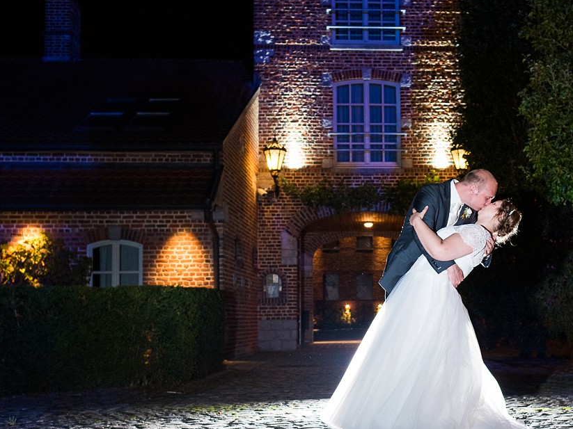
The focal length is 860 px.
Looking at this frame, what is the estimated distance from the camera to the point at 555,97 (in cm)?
1171

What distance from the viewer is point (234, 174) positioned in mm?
17738

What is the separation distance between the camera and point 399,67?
67.8ft

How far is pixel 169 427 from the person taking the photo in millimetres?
7591

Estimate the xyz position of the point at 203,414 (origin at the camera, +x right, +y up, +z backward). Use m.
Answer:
(-0.82, -1.97, -8.56)

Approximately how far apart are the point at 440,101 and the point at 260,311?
662cm

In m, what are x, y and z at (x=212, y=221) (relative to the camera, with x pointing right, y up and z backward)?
(-1.31, -0.12, -15.46)

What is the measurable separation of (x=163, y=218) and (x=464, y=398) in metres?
11.1

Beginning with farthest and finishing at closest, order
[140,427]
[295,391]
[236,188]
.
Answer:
1. [236,188]
2. [295,391]
3. [140,427]

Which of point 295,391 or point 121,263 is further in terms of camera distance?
point 121,263

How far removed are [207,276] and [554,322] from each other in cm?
626

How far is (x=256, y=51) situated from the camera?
20.8 metres

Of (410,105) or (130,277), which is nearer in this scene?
(130,277)

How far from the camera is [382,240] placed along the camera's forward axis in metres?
34.9

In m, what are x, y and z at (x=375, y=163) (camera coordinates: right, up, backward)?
(2.12, 1.22, -20.45)

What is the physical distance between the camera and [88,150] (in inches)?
645

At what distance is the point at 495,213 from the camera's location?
541 cm

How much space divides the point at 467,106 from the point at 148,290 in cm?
892

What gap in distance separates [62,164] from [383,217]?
26.3ft

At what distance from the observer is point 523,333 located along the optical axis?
15.7 m

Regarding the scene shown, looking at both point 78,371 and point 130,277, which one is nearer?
point 78,371

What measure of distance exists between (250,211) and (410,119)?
4.43 meters

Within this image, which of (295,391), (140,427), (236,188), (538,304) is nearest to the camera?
(140,427)
